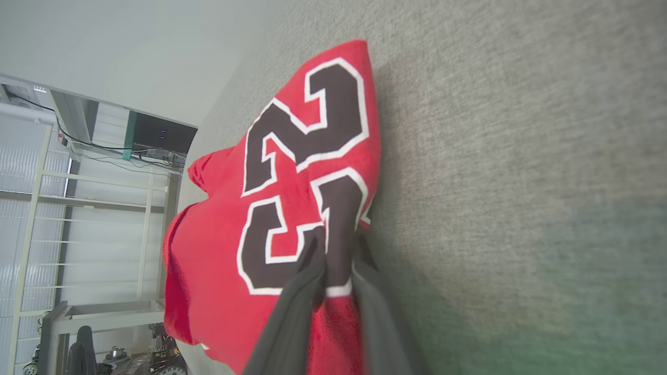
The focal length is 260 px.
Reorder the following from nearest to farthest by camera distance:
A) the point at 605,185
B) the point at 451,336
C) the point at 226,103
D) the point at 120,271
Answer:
the point at 605,185
the point at 451,336
the point at 226,103
the point at 120,271

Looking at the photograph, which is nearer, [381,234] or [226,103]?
[381,234]

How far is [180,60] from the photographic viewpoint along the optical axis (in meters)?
0.755

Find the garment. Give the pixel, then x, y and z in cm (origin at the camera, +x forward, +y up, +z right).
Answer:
(219, 250), at (13.8, -2.3, -6.1)

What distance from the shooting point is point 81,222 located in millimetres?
2297

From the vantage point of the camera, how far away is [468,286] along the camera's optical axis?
0.272 feet

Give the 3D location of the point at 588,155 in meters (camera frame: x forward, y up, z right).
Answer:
(0.065, 0.014, 0.067)

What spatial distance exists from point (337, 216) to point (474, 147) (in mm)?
52

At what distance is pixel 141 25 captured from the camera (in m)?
0.639

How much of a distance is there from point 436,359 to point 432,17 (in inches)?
5.37

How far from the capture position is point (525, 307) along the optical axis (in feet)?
0.233

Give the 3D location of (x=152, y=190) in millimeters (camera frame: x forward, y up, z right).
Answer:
(2642, 185, -1867)

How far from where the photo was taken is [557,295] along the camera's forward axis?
2.61 inches

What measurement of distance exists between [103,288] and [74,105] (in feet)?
6.310

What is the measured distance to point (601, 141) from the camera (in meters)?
0.063

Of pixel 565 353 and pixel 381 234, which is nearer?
pixel 565 353

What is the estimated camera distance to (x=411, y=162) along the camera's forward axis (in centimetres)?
10.5

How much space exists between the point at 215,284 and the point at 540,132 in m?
0.154
